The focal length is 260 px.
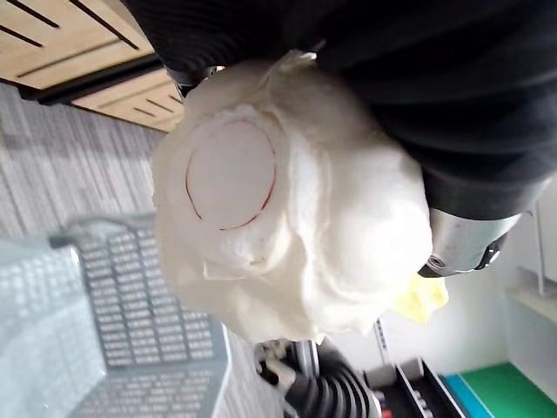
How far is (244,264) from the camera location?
7.2 cm

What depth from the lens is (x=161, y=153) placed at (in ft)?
0.27

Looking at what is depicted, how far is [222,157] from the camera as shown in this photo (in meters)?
0.07

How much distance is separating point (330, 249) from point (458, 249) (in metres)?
0.04

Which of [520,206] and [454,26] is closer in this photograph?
[454,26]

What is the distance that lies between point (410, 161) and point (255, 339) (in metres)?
0.07

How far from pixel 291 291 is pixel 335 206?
0.087 feet

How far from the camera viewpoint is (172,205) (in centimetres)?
7.2

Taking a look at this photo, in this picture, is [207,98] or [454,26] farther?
[207,98]

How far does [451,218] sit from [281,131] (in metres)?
0.05

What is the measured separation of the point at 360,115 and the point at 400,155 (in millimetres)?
13

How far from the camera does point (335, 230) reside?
0.209ft

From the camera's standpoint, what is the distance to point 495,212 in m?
0.07

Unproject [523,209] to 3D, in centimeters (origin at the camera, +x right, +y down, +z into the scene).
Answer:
(6.0, -0.2, 6.6)

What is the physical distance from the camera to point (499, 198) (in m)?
0.06

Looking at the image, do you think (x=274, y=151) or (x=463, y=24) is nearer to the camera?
(x=463, y=24)

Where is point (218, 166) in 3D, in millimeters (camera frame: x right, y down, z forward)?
(-17, -13, 67)

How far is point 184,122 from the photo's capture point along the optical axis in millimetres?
74

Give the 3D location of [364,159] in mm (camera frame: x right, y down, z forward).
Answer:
(18, -13, 61)

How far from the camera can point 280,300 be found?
2.93 inches

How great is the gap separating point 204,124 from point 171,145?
0.02 m
